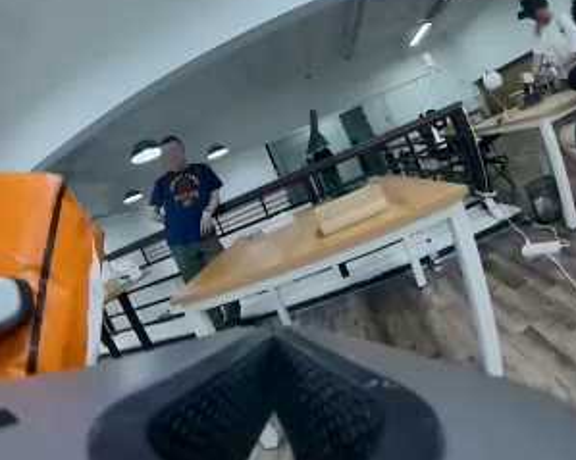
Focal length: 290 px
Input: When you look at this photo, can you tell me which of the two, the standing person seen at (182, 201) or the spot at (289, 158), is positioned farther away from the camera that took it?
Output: spot at (289, 158)
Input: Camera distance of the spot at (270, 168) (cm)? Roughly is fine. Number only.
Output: 724
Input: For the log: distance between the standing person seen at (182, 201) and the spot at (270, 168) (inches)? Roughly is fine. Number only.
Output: 209
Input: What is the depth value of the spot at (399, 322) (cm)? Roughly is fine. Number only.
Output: 163
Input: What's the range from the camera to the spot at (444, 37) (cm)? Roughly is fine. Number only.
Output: 579
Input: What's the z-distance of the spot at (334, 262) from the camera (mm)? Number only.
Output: 859
